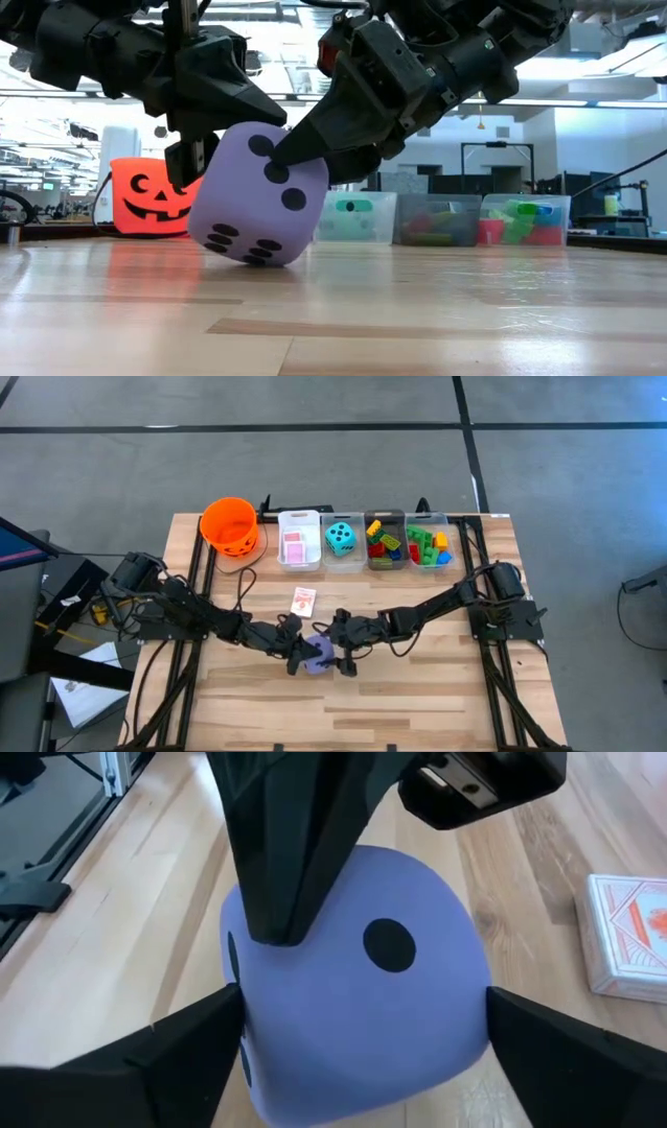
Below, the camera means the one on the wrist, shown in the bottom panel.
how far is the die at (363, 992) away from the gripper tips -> About 0.016 metres from the die at (363, 992).
